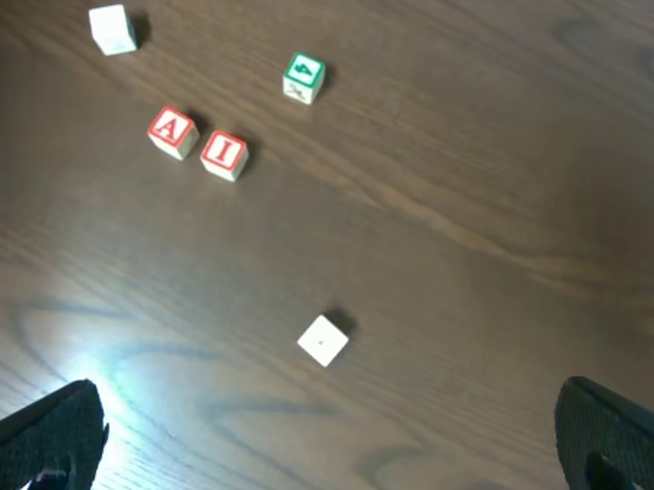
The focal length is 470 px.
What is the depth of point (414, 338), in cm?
41.4
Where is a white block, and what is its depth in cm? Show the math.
Location: (111, 25)
Edge pixels: (92, 34), (132, 26)
Size in the image = sqrt((132 - 92)**2 + (34 - 26)**2) = 41 px
Real size ~ 3.5 cm
Distance = focal length * real size / size in the image = 470 * 3.5 / 41 = 40.1 cm
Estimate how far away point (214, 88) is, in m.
0.444
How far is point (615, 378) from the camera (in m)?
0.418
